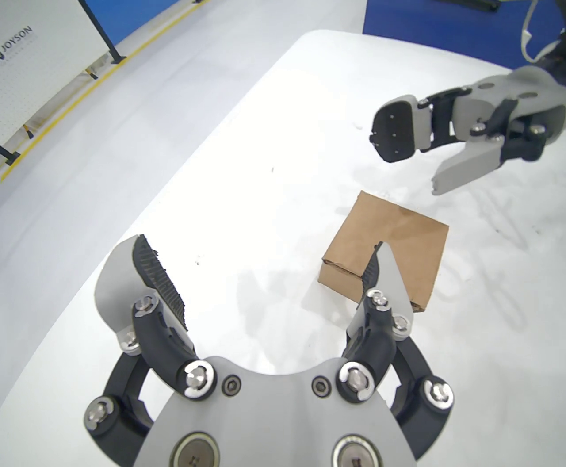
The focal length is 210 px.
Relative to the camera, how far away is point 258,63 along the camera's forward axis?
163.7 centimetres

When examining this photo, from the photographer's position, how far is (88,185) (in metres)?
1.343

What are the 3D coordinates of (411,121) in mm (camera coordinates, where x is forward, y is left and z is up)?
(177, -118, 101)

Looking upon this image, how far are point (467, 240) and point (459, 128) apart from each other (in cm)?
14.4

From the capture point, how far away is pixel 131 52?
207.4 centimetres

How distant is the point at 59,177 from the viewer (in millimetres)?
1428

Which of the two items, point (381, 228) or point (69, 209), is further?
point (69, 209)

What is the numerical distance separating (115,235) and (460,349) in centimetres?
145.3

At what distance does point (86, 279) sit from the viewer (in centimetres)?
108.0

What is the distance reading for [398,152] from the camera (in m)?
0.199

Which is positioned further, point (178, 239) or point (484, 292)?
point (178, 239)

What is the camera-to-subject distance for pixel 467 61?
1.240 ft

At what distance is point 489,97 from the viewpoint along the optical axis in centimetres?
14.2

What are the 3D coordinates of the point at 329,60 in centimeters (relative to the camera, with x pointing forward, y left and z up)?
(42.6, -11.4, 37.1)

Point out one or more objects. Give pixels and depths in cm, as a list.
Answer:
- carton [393,225]: 18.9 cm

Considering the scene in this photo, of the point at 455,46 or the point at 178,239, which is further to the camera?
the point at 455,46

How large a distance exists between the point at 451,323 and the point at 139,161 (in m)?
1.685

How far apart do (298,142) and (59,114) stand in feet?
8.803
